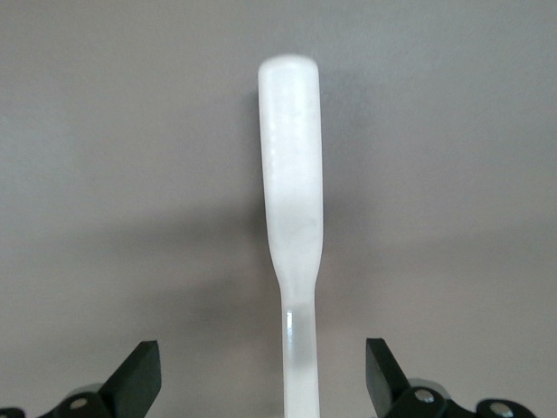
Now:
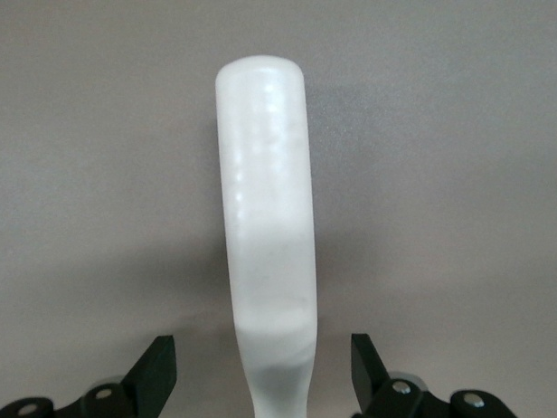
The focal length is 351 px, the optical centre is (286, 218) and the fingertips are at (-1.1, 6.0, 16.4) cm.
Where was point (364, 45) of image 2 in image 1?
[363, 37]
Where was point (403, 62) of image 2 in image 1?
[393, 50]
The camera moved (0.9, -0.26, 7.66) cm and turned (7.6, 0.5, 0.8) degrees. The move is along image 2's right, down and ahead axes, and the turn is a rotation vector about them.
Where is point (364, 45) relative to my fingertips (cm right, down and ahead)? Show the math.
Match in image 1: (363, 37)
Lens distortion: small
With the camera's turn undone = (363, 37) rotated by (-7.6, -0.5, -0.8) degrees = (353, 92)
Parallax in y = 92 - 45 = 47 px
Pixels from centre = 92 - 218 = -126 px
Depth = (focal length * move down - pixels from centre * move ahead) / parallax = (351 * (-0.26) - (-126) * 7.66) / 47 = (-91.26 - (-965.16)) / 47 = 873.9 / 47 = 18.6 cm
Right of the camera = (x - centre x) * depth / focal length = (364 - 286) * 18.6 / 351 = 4.1 cm
Down from the camera = (y - centre y) * depth / focal length = (45 - 218) * 18.6 / 351 = -9.2 cm
Offset = (right, down, depth) - fingertips = (4.1, -9.2, 18.6) - (-1.1, 6.0, 16.4) = (5.2, -15.2, 2.2) cm
Between the fingers? no
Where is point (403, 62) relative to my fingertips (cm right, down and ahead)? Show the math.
Match in image 1: (393, 50)
Lens distortion: small
With the camera's turn undone = (393, 50) rotated by (-7.6, -0.5, -0.8) degrees = (382, 103)
Parallax in y = 103 - 62 = 41 px
Pixels from centre = 103 - 218 = -115 px
Depth = (focal length * move down - pixels from centre * move ahead) / parallax = (351 * (-0.26) - (-115) * 7.66) / 41 = (-91.26 - (-880.9)) / 41 = 789.64 / 41 = 19.3 cm
Right of the camera = (x - centre x) * depth / focal length = (403 - 286) * 19.3 / 351 = 6.4 cm
Down from the camera = (y - centre y) * depth / focal length = (62 - 218) * 19.3 / 351 = -8.6 cm
Offset = (right, down, depth) - fingertips = (6.4, -8.6, 19.3) - (-1.1, 6.0, 16.4) = (7.5, -14.6, 2.9) cm
Between the fingers? no
